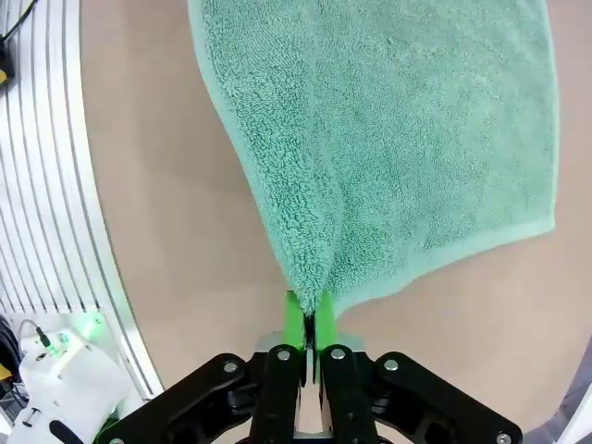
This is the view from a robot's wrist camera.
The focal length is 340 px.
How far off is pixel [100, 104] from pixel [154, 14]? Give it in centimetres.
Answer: I get 8.6 cm.
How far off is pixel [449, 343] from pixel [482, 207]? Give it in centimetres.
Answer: I get 15.2 cm.
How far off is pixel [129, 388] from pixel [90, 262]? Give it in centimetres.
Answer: I get 23.4 cm.
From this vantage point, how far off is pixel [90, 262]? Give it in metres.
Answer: 0.414 m.
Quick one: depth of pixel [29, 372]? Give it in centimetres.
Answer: Its depth is about 37.6 cm.
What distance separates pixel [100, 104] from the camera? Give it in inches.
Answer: I'd say 9.0 in.
